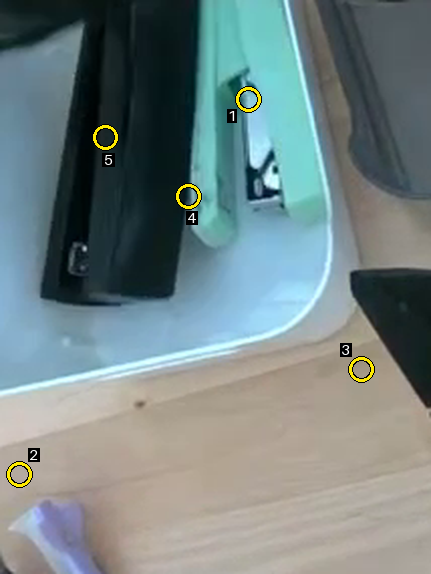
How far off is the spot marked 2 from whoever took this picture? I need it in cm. 30.7 cm.
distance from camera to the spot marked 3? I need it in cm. 25.1 cm.
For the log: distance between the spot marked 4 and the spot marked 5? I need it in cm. 4.0 cm.
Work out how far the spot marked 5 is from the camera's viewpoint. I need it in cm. 25.6 cm.
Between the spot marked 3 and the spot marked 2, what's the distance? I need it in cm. 16.0 cm.
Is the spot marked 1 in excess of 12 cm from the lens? Yes.
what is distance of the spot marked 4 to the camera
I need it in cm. 26.1 cm.
